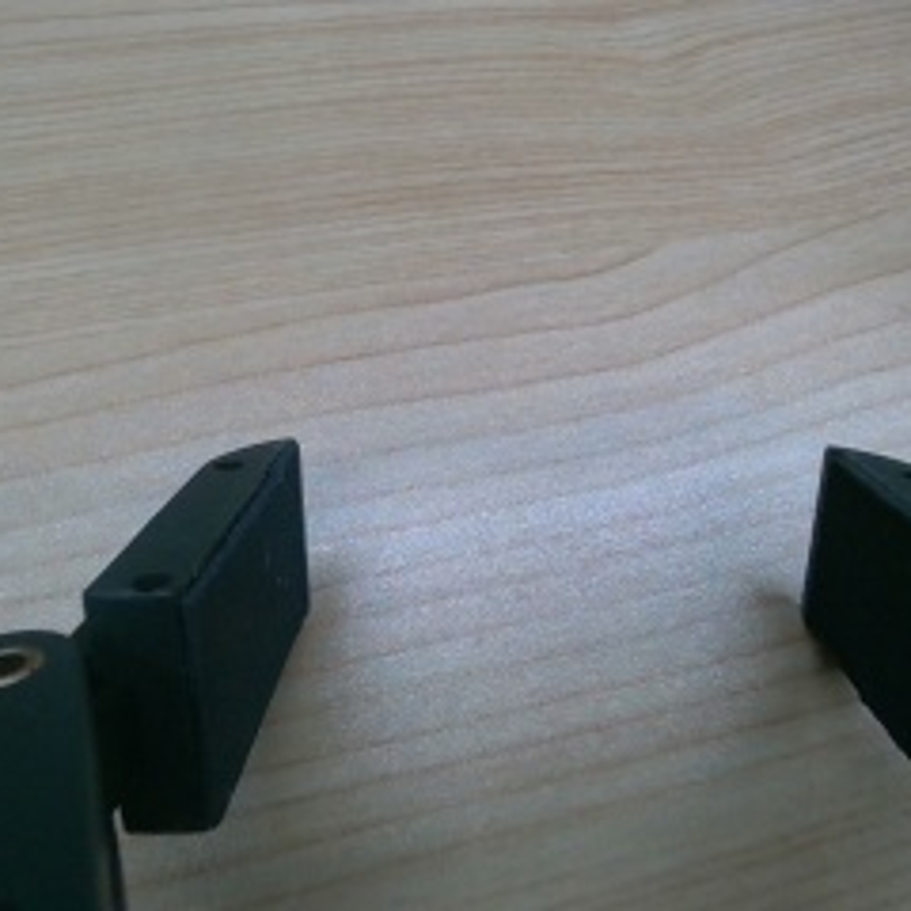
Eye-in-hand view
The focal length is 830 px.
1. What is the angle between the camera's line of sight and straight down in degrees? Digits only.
28
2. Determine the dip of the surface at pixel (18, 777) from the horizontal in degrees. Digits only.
37
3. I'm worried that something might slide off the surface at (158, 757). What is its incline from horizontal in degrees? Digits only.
37
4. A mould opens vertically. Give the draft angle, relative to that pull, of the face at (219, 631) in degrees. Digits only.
5
